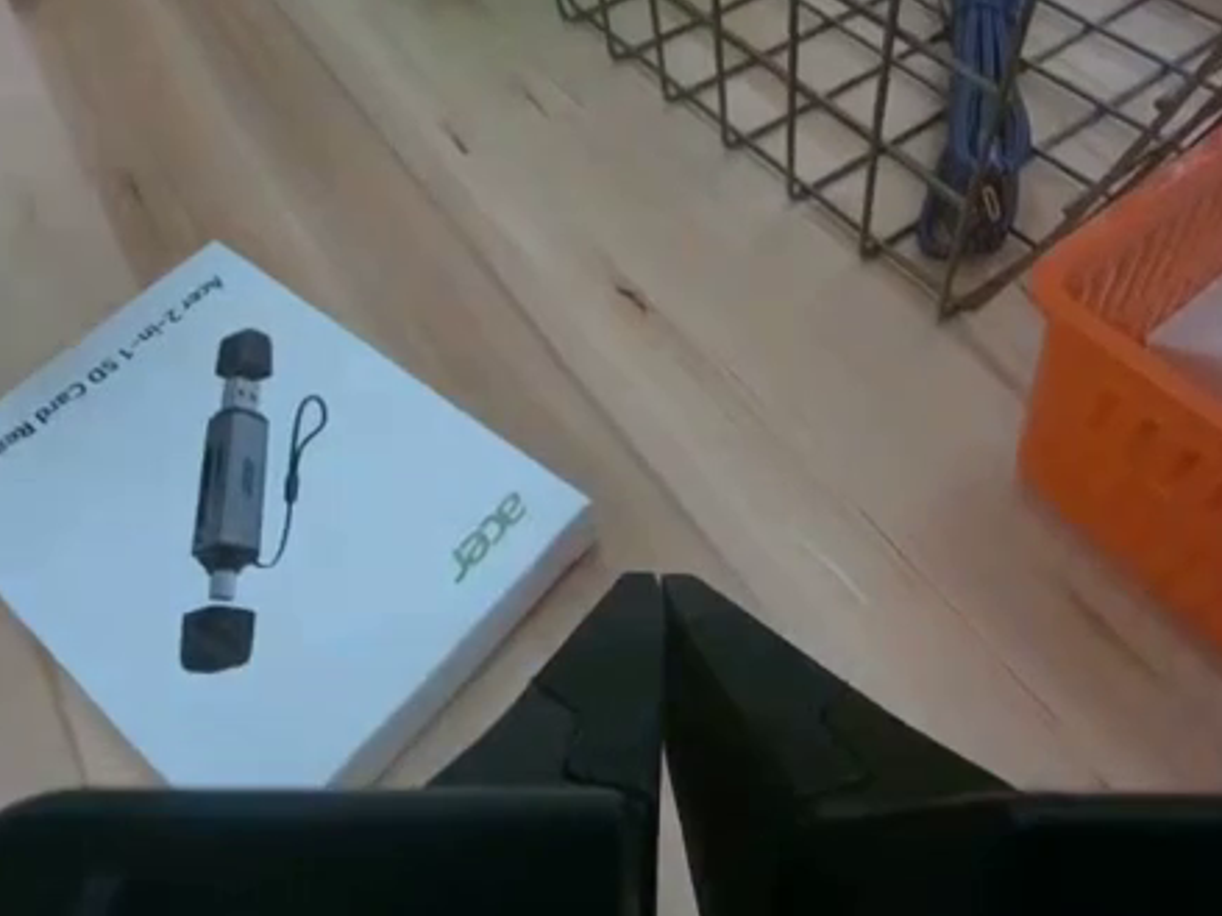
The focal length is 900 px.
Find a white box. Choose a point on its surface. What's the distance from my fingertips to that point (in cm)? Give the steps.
Where the fingertips would meet: pixel (661, 601), depth ~ 10.9 cm
White box: pixel (438, 527), depth ~ 17.0 cm
Ahead = object depth - fingertip depth = 17.0 - 10.9 = 6.1 cm
Right of the fingertips ~ -3.6 cm
Down from the fingertips ~ -0.4 cm
Total distance = sqrt(ahead**2 + right**2 + down**2) = sqrt(6.1**2 + (-3.6)**2 + (-0.4)**2) = 7.1 cm
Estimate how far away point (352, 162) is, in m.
0.253
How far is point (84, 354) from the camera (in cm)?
20.1
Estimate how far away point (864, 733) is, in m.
0.066
